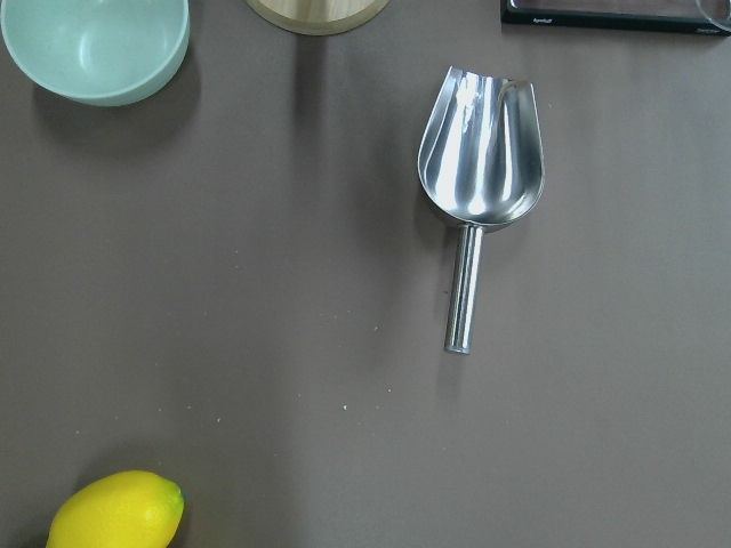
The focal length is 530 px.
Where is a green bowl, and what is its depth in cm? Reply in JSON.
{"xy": [95, 51], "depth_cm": 43.0}
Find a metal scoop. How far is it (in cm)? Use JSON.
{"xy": [481, 153], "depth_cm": 42.0}
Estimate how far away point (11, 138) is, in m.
0.427
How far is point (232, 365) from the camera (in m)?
0.413
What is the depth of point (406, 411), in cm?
41.4
